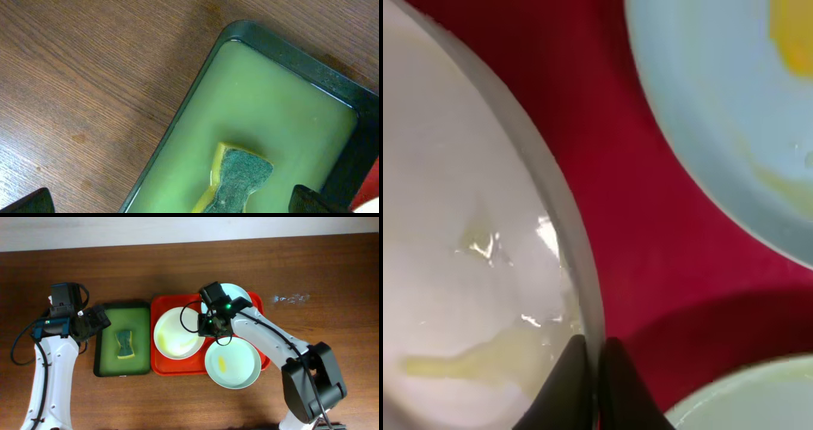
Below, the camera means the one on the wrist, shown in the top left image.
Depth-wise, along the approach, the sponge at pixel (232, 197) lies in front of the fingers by 10.7 cm.
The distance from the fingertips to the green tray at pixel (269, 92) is 20.5 cm.
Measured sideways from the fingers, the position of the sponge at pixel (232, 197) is 5.9 cm right.
